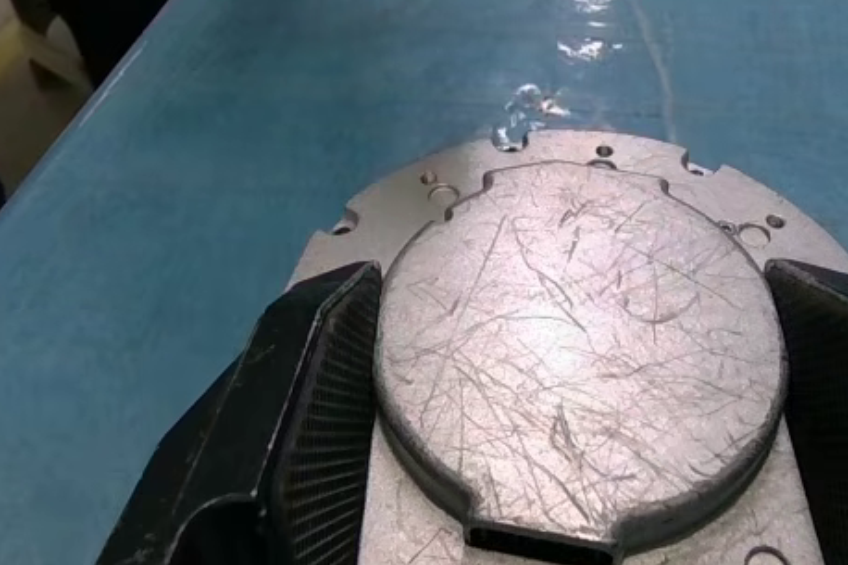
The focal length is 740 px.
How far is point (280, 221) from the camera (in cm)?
17.2
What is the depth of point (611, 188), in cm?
10.8
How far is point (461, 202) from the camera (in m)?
0.107
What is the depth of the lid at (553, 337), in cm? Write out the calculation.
True size: about 5.1 cm
Edge pixels: (445, 215), (712, 514)
Size in pixels = sqrt((712 - 445)^2 + (514 - 215)^2) = 401 px
Distance from the camera = focal length * true size / size in pixels = 740 * 5.1 / 401 = 9.4 cm
